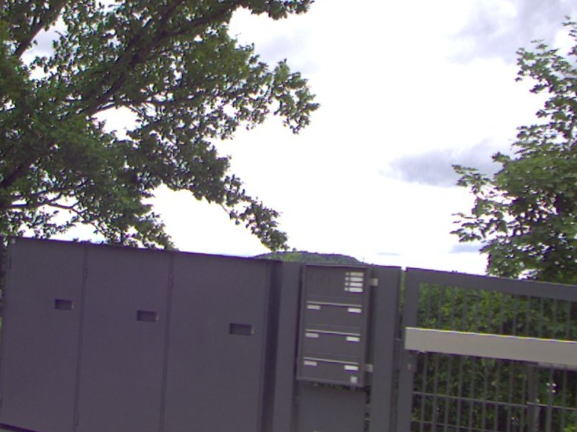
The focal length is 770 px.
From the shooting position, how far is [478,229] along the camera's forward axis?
10901 millimetres

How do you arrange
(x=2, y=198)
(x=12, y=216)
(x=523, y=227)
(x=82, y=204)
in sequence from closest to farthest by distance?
1. (x=2, y=198)
2. (x=12, y=216)
3. (x=82, y=204)
4. (x=523, y=227)

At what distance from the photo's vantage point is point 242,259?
4.92 m

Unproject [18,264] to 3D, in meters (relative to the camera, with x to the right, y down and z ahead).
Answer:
(-2.00, 0.34, 5.52)

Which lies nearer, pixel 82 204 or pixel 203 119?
pixel 82 204

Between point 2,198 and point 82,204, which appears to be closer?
point 2,198

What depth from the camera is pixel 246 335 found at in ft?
16.1

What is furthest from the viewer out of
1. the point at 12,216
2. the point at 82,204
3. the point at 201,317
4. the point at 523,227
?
the point at 523,227

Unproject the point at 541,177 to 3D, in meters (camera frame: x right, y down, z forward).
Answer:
(2.81, -0.40, 9.40)

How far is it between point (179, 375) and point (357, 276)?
133 cm

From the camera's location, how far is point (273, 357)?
4847mm

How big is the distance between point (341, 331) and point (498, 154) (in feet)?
20.5

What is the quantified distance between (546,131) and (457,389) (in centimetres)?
337

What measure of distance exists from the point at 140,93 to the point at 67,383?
455 cm

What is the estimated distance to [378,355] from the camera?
4603mm

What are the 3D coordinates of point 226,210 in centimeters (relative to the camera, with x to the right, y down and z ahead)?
(-81, -6, 994)

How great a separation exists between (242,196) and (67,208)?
2190mm

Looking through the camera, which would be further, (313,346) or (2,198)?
(2,198)

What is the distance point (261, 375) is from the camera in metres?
4.79

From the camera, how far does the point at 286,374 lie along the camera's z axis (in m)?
4.81

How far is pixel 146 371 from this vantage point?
5.06 metres

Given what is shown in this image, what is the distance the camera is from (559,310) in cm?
954

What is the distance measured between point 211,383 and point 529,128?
7.12 metres
